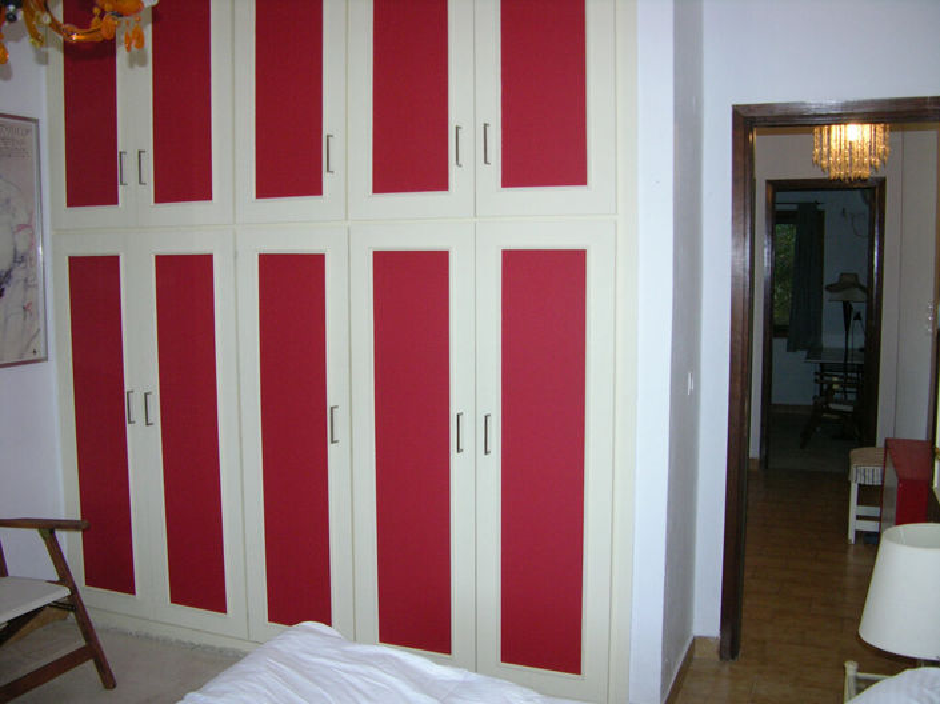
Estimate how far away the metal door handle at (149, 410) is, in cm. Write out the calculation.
Endpoints: (147, 391), (149, 426)
Actual size ≈ 14.2 cm
Apparent size = √((149 - 147)² + (426 - 391)²) = 35 px
Focal length ≈ 950 px
Depth = focal length × actual size / apparent size = 950 × 14.2 / 35 = 385.4 cm
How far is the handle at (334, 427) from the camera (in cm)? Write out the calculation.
Endpoints: (333, 405), (334, 444)
Actual size ≈ 14.0 cm
Apparent size = √((334 - 333)² + (444 - 405)²) = 39 px
Depth = focal length × actual size / apparent size = 950 × 14.0 / 39 = 341.0 cm
